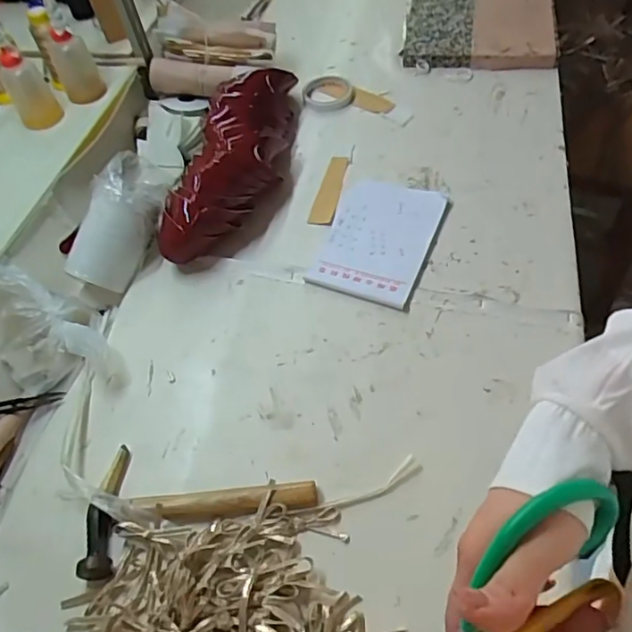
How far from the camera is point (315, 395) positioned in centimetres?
67.1

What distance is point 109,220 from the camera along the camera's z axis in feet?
2.51

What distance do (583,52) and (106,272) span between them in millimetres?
2215

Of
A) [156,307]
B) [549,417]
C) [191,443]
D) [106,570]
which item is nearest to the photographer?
[549,417]

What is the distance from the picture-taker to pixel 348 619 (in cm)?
52.2

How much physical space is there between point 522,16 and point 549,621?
1.10 metres

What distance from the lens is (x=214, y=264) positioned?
31.91 inches

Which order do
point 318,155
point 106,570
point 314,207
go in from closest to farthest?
1. point 106,570
2. point 314,207
3. point 318,155

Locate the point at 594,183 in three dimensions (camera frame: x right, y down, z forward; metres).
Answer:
(0.588, -0.280, 1.164)

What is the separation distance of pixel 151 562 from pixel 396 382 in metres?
0.33

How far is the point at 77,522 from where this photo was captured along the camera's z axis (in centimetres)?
61.5

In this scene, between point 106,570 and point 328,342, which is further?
point 328,342

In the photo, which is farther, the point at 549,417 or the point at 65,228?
the point at 65,228

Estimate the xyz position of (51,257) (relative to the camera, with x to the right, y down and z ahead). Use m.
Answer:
(-0.396, -0.088, 0.834)

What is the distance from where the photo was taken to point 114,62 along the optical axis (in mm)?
1079

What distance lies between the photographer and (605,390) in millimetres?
315

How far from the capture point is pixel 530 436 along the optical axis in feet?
1.03

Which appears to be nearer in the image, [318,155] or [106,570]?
[106,570]

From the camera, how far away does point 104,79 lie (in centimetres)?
104.3

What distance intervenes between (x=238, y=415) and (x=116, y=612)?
233 millimetres

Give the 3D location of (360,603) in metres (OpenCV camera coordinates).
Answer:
(0.043, 0.277, 0.536)

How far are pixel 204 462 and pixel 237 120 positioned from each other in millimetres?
521

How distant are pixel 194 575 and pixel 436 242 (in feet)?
1.71
